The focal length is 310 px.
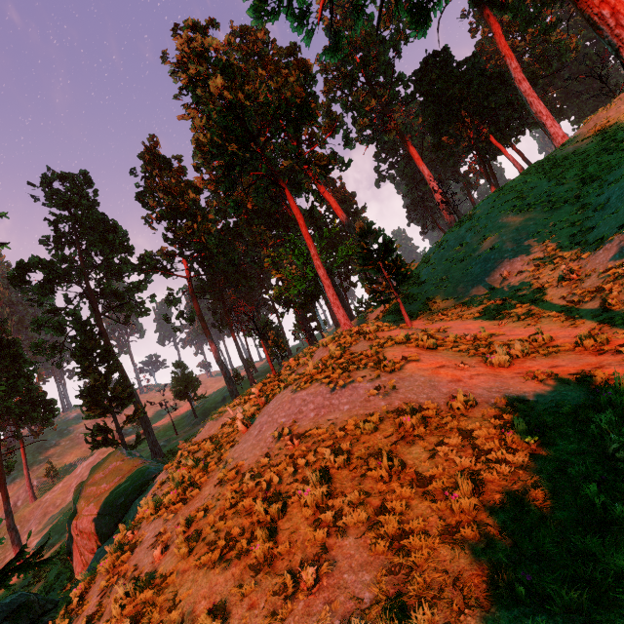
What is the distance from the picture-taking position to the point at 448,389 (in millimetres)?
6969

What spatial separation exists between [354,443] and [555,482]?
3.19 m

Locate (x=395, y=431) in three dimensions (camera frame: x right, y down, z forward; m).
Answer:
(1.62, 2.33, 6.07)

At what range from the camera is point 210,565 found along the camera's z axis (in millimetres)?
5133

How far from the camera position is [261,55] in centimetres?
3356

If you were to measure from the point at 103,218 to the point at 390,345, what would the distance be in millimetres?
37478

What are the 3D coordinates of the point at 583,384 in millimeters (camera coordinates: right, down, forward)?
(5297, 1417, 6086)

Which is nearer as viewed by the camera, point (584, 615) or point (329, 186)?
point (584, 615)

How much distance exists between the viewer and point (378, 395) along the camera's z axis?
7449mm

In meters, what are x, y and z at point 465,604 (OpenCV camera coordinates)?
(1.51, 2.88, 3.07)

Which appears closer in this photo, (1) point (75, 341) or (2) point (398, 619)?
(2) point (398, 619)

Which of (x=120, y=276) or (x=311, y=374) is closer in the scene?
(x=311, y=374)

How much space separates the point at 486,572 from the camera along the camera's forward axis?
3254mm

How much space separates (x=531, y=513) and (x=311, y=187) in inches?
723

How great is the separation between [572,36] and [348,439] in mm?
78183

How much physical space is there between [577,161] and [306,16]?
819 inches

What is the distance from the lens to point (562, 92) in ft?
226

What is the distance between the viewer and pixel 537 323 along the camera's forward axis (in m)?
11.3

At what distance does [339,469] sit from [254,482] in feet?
6.33

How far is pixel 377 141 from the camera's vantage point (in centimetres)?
4888

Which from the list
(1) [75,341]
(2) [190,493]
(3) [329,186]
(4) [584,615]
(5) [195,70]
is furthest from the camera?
(3) [329,186]

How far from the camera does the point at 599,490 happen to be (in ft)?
11.3

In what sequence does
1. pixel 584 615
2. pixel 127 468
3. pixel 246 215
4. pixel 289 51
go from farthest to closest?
pixel 246 215 > pixel 289 51 > pixel 127 468 > pixel 584 615
